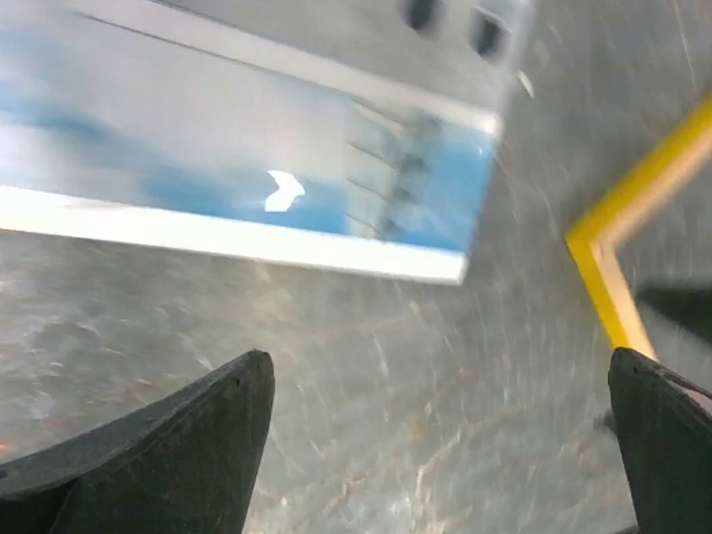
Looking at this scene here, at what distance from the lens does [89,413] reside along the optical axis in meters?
0.251

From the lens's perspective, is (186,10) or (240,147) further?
(240,147)

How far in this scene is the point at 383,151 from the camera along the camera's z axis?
26.6 cm

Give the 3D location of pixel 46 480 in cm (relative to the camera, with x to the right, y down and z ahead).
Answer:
(-3.7, 2.6, 7.6)

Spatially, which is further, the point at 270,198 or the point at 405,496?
the point at 405,496

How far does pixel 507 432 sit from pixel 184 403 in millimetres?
289

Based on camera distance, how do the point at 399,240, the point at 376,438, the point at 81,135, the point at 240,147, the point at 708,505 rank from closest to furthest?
the point at 708,505 < the point at 81,135 < the point at 240,147 < the point at 399,240 < the point at 376,438

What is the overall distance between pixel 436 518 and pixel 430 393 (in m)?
0.090

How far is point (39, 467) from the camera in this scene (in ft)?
0.274

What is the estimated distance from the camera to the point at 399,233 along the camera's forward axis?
11.04 inches

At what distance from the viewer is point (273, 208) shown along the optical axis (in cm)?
25.4

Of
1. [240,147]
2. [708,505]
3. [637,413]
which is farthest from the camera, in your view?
[240,147]

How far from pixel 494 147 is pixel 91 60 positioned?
0.179 m

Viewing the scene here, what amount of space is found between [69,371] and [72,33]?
0.406ft

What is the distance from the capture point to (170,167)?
234 mm

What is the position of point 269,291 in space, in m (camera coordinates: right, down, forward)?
(-0.037, 0.011, 0.268)

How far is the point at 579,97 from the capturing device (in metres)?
0.308

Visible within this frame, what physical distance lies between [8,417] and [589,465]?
0.353 m

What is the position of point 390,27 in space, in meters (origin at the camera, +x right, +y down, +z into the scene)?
(0.015, -0.102, 0.251)

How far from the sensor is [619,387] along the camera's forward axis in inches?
5.10

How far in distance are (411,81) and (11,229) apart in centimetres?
16.5

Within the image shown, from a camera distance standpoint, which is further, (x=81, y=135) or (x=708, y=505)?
(x=81, y=135)

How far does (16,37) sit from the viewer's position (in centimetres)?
20.6
